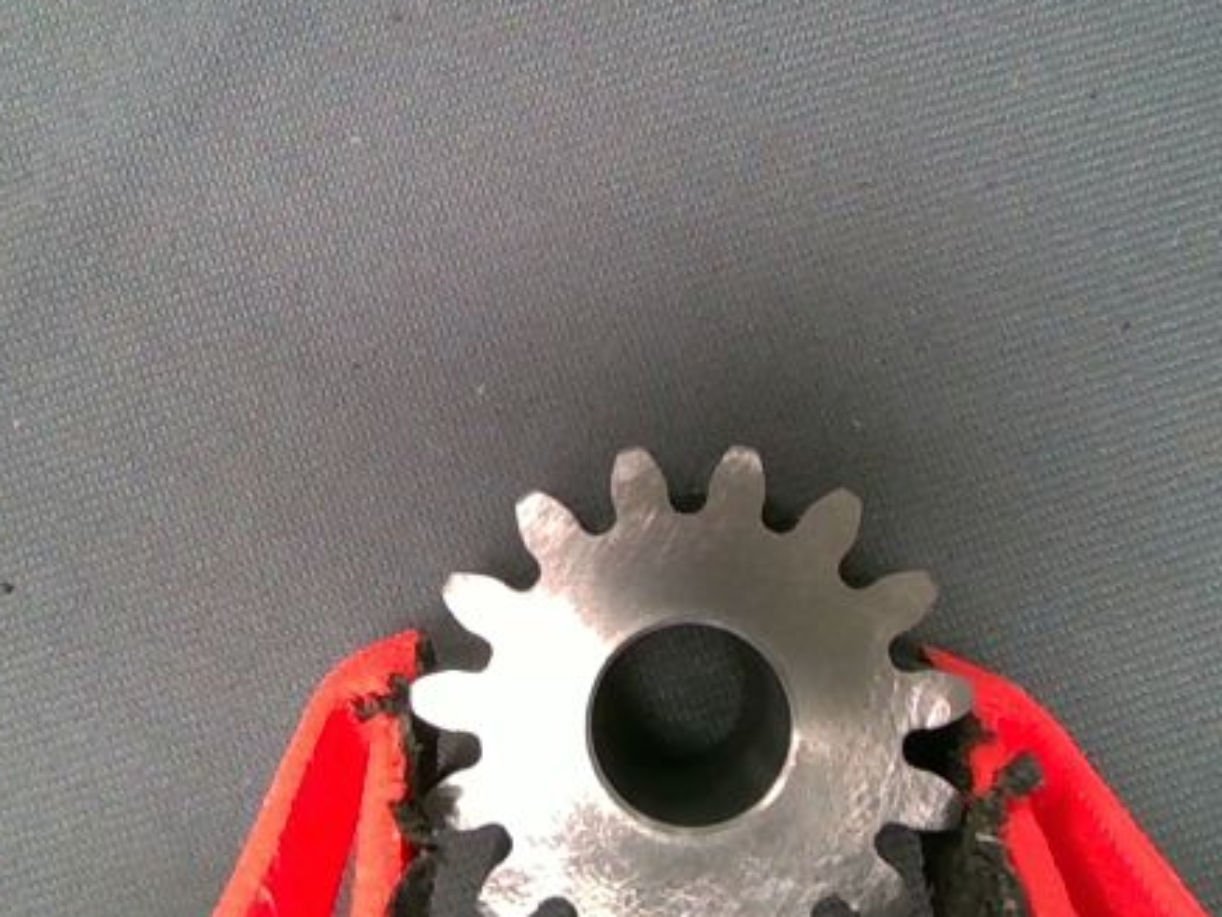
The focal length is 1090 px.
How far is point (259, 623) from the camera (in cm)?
10.2
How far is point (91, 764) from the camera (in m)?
0.101
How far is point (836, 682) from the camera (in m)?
0.083
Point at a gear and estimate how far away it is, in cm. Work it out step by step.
Location: (702, 853)
Edges: (443, 811), (892, 661)
Size in the image = sqrt((892 - 443)**2 + (811 - 661)**2) = 473 px
Real size ~ 3.6 cm
Depth = focal length * real size / size in the image = 1090 * 3.6 / 473 = 8.3 cm
